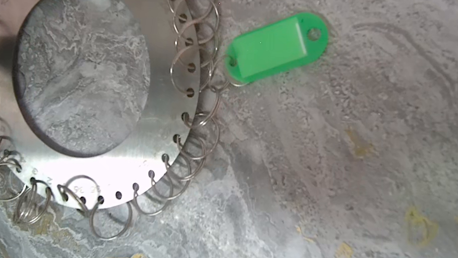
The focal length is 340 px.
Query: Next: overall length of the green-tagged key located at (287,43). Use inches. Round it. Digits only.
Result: 2
